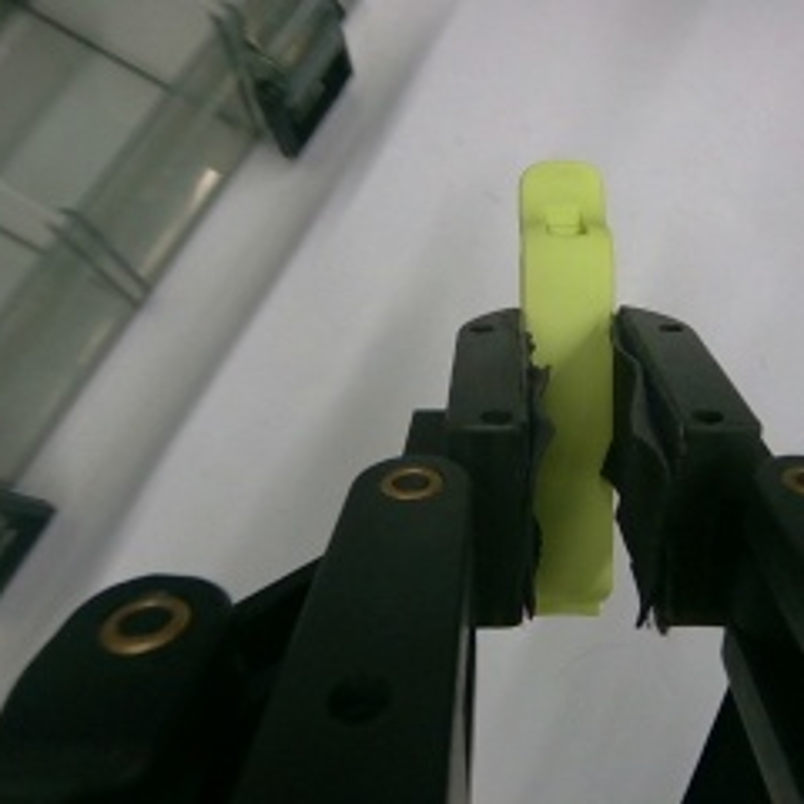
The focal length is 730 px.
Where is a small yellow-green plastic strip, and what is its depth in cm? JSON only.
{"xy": [564, 262], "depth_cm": 9.1}
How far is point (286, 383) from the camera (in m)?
0.161
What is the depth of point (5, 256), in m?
0.154
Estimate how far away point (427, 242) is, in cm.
17.2
